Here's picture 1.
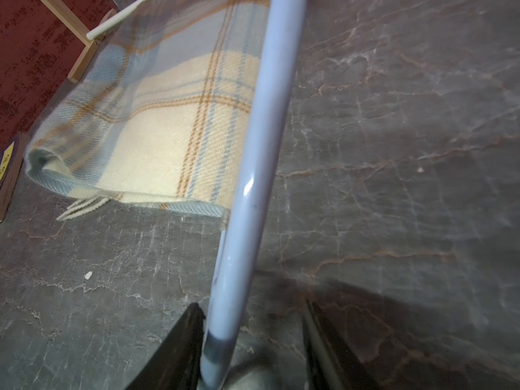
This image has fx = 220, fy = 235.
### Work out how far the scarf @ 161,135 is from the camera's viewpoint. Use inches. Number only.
6.6

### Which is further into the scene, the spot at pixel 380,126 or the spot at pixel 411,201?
spot at pixel 380,126

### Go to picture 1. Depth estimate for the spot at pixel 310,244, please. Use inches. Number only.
4.9

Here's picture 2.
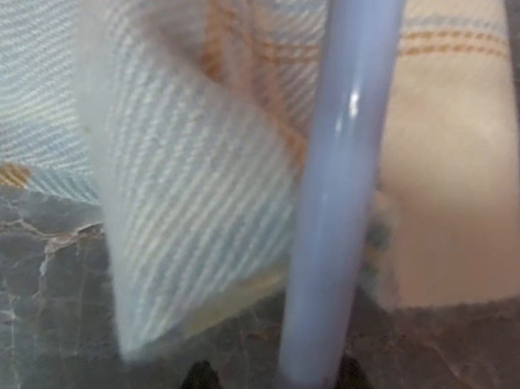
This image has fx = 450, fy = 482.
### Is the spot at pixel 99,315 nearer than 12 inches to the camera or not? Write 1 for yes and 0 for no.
1

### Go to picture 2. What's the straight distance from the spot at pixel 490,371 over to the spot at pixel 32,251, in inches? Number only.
6.2

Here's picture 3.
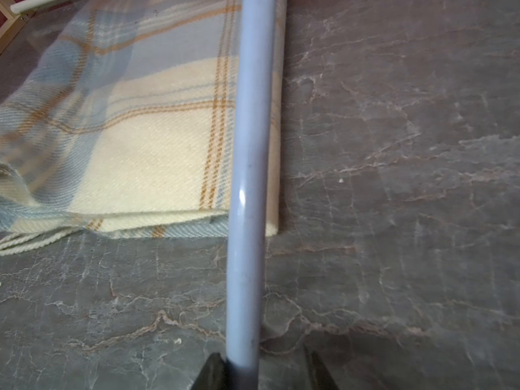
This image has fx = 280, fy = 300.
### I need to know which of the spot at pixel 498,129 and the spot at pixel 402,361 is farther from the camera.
spot at pixel 498,129

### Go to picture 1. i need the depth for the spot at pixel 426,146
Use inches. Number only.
4.9

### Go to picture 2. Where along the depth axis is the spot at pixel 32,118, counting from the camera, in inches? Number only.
5.1

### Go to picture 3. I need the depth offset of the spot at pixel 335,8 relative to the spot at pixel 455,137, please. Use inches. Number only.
4.1

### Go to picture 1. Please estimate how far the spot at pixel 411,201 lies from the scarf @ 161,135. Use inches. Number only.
6.7

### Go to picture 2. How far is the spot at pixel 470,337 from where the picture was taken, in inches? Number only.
6.4

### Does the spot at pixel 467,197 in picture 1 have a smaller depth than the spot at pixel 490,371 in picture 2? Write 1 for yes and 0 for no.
1

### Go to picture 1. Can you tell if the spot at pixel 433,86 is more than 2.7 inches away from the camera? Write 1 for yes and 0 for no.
1

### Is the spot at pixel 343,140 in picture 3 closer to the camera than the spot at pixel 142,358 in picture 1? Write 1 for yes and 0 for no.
0

